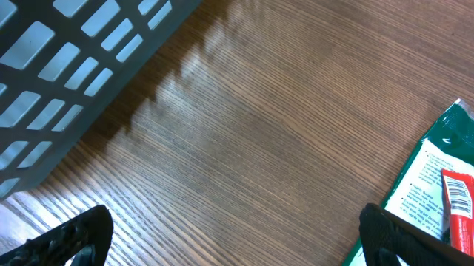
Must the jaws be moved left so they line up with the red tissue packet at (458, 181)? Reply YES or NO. NO.
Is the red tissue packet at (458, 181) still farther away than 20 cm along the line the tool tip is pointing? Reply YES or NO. NO.
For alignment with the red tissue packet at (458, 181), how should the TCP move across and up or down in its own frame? Right 18.7 cm, down 5.3 cm.
